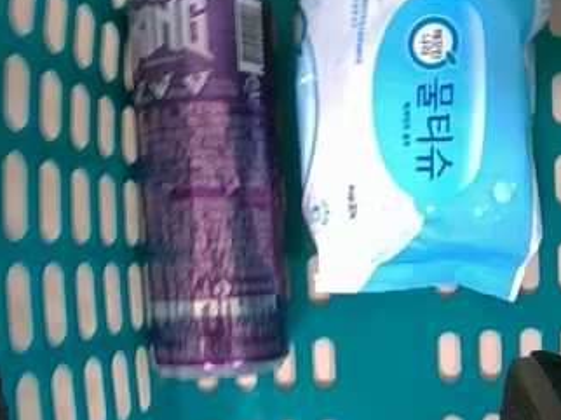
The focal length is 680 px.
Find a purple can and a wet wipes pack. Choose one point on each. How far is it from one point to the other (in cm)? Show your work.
Purple can: pixel (199, 18), depth ≈ 24.9 cm
Wet wipes pack: pixel (415, 30), depth ≈ 25.6 cm
Offset in the image plane ≈ 8.1 cm
Depth offset = 25.6 − 24.9 = 0.7 cm
Distance = √(offset in the image plane² + depth offset²) = √(8.1² + 0.7²) = 8.1 cm
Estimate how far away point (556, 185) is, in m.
0.30
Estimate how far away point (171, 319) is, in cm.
26.0
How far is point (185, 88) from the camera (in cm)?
25.1
